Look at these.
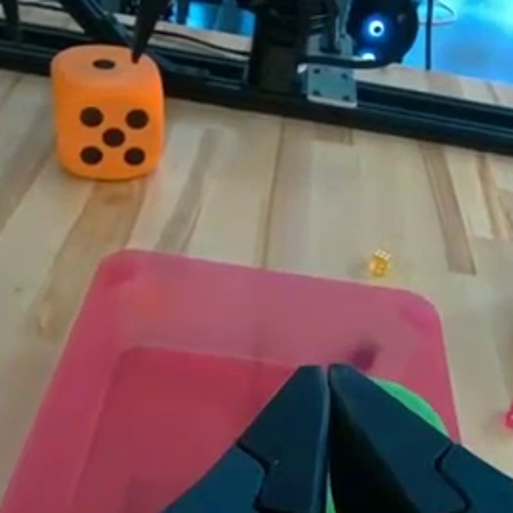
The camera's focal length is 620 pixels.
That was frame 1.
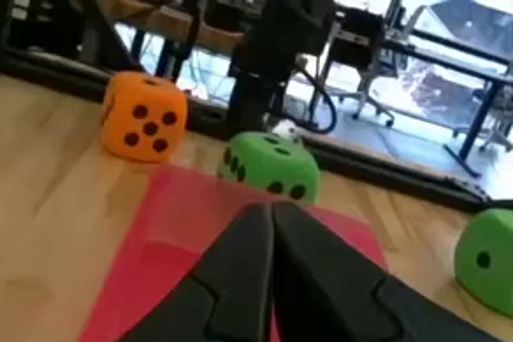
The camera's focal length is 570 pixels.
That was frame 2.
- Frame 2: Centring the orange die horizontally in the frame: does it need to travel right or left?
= right
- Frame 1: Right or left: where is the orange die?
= left
